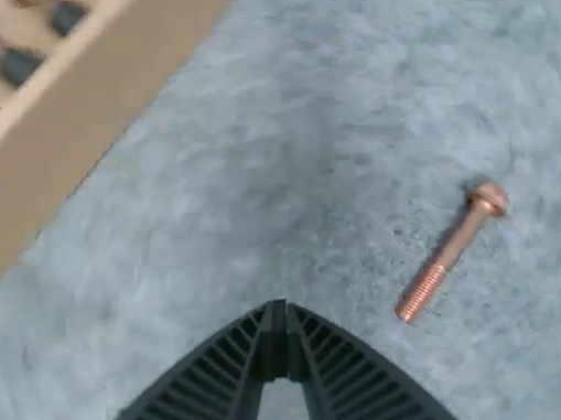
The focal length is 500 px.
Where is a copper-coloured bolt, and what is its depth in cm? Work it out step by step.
Position in the image: (487, 197)
Edges: (395, 311), (499, 187)
Span in the image = sqrt((499 - 395)^2 + (311 - 187)^2) = 162 px
Actual span: about 7.4 cm
Depth = focal length * actual span / span in the image = 500 * 7.4 / 162 = 22.8 cm
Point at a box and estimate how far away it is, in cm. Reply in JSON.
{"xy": [36, 137], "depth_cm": 18.0}
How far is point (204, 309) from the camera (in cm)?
22.5
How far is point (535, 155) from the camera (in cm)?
25.0
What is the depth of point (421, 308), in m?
0.227
